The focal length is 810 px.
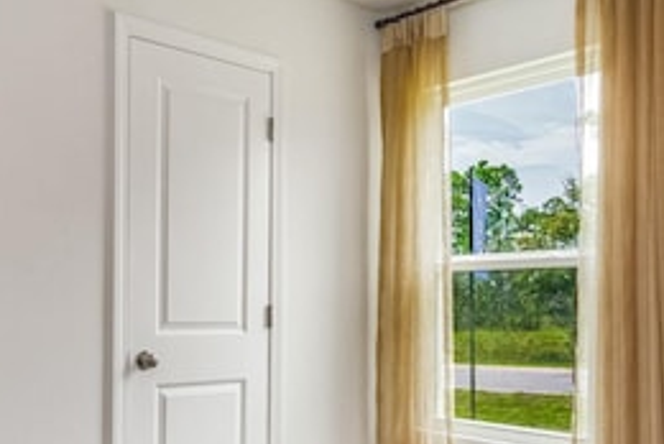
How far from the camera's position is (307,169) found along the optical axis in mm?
3739

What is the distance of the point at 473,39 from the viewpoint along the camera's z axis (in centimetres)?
371

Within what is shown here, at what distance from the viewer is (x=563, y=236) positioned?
3.39 meters

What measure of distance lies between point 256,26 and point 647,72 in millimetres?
1593

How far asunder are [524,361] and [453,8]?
161cm

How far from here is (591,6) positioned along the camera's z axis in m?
3.18

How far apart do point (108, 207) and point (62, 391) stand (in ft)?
2.24

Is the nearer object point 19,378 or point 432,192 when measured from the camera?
point 19,378

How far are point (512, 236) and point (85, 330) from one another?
1.82 metres

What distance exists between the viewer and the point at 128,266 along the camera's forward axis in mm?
3028

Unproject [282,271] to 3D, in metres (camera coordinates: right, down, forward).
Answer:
(-0.21, 0.23, 3.56)

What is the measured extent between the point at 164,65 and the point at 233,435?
1.49 metres

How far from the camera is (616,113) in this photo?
301 cm

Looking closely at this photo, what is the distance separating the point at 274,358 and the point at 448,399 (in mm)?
795

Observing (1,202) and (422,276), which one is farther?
(422,276)

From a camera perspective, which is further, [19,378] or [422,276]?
[422,276]

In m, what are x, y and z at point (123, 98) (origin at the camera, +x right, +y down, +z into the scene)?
(-0.76, -0.44, 3.09)

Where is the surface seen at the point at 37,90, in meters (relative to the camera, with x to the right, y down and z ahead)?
(-1.00, -0.43, 2.89)

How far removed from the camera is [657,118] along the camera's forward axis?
290 centimetres

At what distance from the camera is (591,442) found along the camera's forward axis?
2.96 m

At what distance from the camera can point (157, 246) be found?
10.3ft
